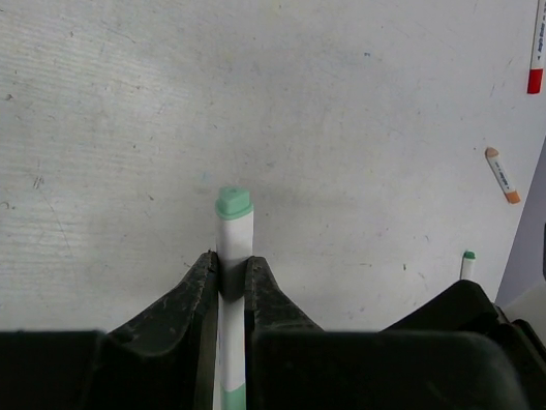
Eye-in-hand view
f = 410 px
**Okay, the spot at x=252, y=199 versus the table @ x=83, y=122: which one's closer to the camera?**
The table @ x=83, y=122.

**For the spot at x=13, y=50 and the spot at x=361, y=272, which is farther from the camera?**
The spot at x=361, y=272.

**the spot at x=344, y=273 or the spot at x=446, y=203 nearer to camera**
The spot at x=344, y=273.

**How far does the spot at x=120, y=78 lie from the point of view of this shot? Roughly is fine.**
23 cm.

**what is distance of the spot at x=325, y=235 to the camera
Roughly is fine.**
37 cm.

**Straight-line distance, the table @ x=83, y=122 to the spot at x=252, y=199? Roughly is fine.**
13 cm.

